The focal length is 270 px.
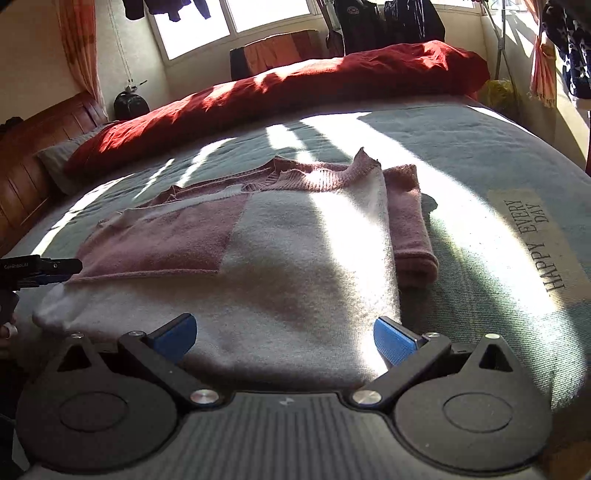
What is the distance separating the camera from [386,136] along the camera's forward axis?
0.42m

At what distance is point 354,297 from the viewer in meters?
0.17

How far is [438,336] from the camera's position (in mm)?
84

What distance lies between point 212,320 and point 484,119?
616mm

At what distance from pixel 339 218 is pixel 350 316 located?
0.334 feet

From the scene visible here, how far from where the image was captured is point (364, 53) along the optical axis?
774 mm

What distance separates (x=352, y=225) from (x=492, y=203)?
0.16 metres

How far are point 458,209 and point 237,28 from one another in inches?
106.70

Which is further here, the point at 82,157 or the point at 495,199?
the point at 82,157

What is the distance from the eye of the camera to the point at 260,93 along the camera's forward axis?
2.382 feet

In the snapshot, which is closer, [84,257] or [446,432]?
[446,432]

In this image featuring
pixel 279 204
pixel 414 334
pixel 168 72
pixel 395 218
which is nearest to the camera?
pixel 414 334

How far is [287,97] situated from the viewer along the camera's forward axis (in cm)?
71.5

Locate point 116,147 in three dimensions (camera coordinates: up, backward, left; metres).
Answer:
(0.437, -0.907, 0.699)

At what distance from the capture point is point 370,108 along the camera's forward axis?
1.943ft

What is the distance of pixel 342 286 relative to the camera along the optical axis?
180mm

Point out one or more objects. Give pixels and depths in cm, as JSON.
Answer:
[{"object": "pink sleeve", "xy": [410, 228], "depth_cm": 20.5}]

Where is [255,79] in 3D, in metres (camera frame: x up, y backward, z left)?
(0.587, -0.793, 0.106)
